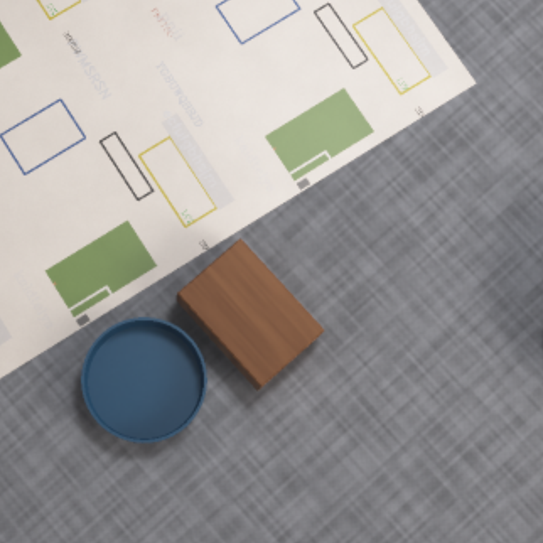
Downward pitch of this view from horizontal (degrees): 78°
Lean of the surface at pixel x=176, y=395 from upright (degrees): 90°
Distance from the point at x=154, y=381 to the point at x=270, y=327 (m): 0.06 metres
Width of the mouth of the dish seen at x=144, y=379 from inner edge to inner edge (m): 0.05 metres
